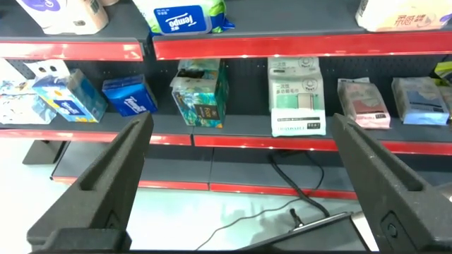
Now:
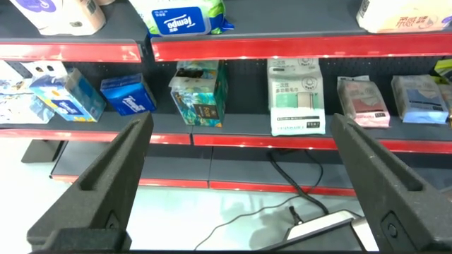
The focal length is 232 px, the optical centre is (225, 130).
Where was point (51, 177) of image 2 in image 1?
[51, 178]
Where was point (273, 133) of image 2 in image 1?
[274, 134]
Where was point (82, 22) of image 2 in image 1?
[86, 21]
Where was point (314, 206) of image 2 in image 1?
[315, 209]
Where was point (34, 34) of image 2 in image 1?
[38, 33]
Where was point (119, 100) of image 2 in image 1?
[120, 101]
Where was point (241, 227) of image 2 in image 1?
[242, 230]
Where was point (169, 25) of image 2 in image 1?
[171, 23]
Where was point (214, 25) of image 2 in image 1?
[215, 23]
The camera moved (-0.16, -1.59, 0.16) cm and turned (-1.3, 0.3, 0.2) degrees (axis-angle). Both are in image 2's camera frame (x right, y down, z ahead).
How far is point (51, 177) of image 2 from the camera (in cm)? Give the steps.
Match in image 1: (51, 178)
Lens distortion: small
Without the rotation = (51, 178) rotated by (1.3, -0.3, -0.2) degrees = (50, 173)
Parallax in y = 173 − 177 = -4 px, too small to triangulate
Estimated depth ≈ 112.7 cm
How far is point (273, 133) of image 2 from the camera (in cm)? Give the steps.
Match in image 1: (274, 134)
Lens distortion: small
Without the rotation = (274, 134) rotated by (1.3, -0.3, -0.2) degrees = (273, 129)
Parallax in y = 129 − 133 = -4 px, too small to triangulate
Estimated depth ≈ 75.1 cm
